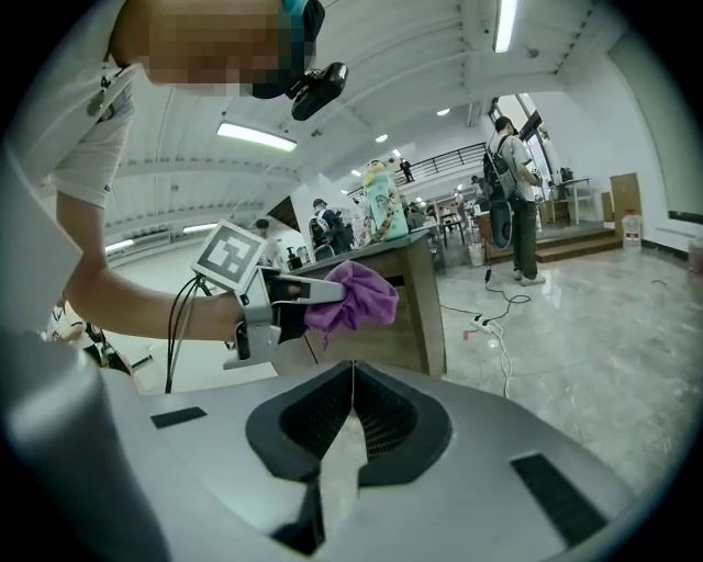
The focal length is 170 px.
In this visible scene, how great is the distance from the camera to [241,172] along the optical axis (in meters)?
2.30

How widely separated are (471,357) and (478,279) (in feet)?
4.49

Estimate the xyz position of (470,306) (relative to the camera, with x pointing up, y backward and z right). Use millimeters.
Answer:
(-235, -1279, 1040)

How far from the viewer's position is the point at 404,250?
0.957ft

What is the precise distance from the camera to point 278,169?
295.5cm

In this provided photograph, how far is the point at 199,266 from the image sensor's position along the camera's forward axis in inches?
5.01

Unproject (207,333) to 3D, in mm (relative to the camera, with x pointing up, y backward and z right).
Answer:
(-62, -152, -169)

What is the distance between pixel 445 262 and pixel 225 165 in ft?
13.51

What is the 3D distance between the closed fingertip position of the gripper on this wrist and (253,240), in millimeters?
145

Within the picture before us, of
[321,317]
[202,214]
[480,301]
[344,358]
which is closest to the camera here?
[321,317]

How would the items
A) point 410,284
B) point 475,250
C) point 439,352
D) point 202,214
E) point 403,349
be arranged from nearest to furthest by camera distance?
point 410,284 < point 403,349 < point 439,352 < point 475,250 < point 202,214

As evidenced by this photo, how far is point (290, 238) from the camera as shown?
215.91 inches

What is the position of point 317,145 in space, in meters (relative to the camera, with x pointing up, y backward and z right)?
(2.556, -2.609, -0.656)

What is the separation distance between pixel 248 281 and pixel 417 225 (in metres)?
2.97

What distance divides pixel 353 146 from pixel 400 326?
3.53 m

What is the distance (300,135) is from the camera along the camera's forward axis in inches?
86.11

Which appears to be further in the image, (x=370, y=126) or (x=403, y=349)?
(x=370, y=126)

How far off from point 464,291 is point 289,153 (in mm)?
3613

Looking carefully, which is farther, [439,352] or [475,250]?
[475,250]

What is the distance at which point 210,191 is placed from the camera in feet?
8.35

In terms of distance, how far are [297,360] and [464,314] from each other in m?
1.29

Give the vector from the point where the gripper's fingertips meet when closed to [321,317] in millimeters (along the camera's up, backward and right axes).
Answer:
(3, -110, -35)

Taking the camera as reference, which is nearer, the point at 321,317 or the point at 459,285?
the point at 321,317

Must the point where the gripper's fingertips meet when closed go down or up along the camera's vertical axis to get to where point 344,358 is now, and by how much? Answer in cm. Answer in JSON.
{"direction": "down", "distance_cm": 18.1}

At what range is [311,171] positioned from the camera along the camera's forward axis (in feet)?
10.67

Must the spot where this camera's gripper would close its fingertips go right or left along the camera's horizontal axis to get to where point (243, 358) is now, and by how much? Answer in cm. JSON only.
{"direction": "left", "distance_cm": 11.3}

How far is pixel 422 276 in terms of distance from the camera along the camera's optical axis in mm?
377
